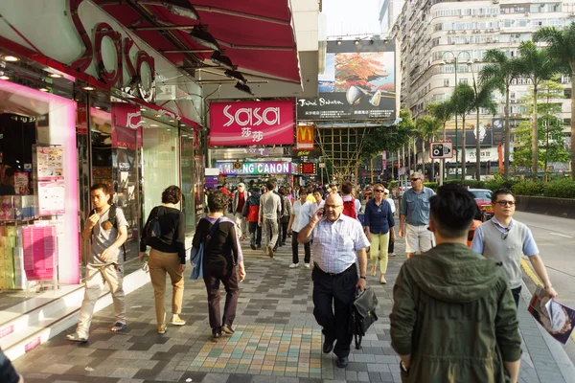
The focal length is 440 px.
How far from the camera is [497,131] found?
219 ft

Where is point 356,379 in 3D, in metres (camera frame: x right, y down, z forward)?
(0.59, 1.62, 3.77)

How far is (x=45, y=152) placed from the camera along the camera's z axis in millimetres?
5754

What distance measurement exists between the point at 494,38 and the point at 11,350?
249ft

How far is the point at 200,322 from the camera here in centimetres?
537

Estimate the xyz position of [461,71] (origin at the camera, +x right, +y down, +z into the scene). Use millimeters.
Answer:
(27484, -19004, 69438)

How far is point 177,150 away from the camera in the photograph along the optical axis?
973cm

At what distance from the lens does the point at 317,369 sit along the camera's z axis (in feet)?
13.1

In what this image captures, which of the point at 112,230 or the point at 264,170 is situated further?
the point at 264,170

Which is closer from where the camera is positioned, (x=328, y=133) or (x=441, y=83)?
(x=328, y=133)

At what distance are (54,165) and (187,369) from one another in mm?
3424

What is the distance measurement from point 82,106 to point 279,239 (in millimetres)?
7117

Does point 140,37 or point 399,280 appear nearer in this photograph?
point 399,280

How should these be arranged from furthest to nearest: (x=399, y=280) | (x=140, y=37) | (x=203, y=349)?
1. (x=140, y=37)
2. (x=203, y=349)
3. (x=399, y=280)

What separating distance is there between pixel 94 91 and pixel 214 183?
14014mm

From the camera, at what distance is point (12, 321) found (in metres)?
4.54

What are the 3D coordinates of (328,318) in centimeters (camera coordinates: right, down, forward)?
(38, 119, 411)

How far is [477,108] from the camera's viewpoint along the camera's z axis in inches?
1575

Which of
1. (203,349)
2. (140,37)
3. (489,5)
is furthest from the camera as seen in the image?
(489,5)

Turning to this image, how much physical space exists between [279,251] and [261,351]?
276 inches

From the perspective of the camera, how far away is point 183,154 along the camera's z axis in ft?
32.7

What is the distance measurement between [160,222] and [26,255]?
7.87ft

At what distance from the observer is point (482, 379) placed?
6.34 ft
